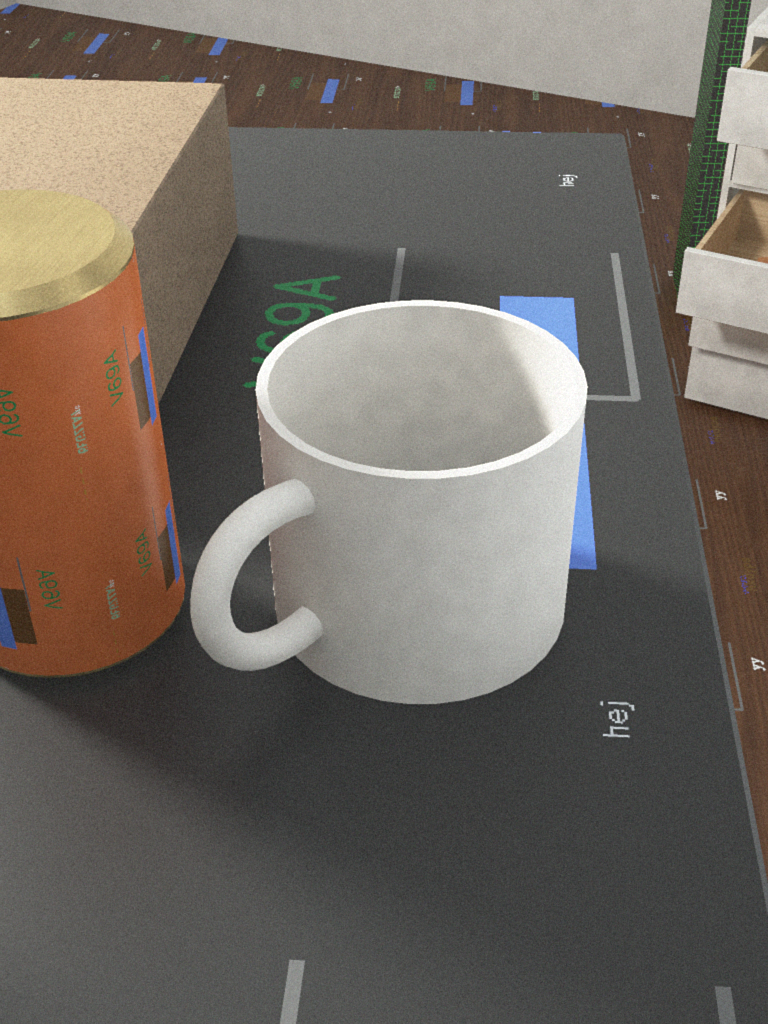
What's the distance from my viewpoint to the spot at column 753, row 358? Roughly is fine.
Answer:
That's 1.89 meters.
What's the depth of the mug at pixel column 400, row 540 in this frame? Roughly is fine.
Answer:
Around 0.31 meters.
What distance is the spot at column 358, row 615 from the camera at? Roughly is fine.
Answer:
Its depth is about 0.33 meters.
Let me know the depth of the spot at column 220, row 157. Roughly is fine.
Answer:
Somewhere near 0.54 meters.
